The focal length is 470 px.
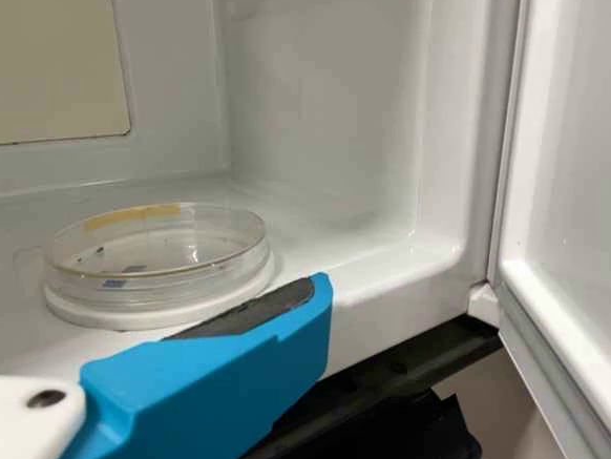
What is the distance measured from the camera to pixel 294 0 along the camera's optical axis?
30.9 centimetres

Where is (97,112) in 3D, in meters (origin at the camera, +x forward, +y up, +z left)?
(0.364, 0.088, 0.158)

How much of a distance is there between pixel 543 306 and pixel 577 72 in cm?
8.2

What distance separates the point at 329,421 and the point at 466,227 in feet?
0.344

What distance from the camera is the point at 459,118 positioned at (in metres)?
0.207

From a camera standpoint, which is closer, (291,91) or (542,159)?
(542,159)

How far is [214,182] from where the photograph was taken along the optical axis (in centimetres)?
40.3

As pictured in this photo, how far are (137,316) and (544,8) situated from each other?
0.188 metres

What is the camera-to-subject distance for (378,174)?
0.261m

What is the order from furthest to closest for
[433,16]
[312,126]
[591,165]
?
1. [312,126]
2. [433,16]
3. [591,165]

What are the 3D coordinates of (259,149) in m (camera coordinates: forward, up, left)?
(0.378, 0.064, 0.036)

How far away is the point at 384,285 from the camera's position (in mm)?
204

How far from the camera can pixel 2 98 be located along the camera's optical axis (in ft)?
1.091

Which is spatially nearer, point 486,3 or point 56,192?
point 486,3

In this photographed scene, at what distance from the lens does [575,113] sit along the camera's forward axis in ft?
0.537

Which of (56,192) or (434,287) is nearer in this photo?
(434,287)

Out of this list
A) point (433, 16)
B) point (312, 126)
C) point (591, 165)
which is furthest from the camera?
point (312, 126)

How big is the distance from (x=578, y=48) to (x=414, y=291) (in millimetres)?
112

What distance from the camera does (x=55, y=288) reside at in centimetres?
19.6

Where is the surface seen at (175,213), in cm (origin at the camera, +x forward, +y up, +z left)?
(27.6, 0.9, 7.5)

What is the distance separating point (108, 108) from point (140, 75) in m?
0.036

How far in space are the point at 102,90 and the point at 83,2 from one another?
0.198 ft

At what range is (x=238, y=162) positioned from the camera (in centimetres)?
41.4
